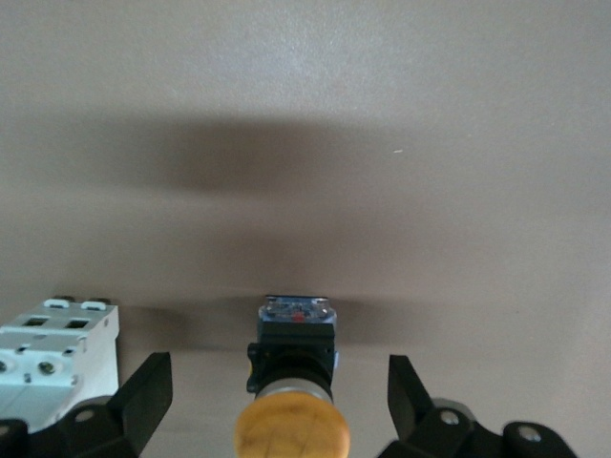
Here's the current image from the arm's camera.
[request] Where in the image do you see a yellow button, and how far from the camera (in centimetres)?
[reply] [292, 421], 11.5 centimetres
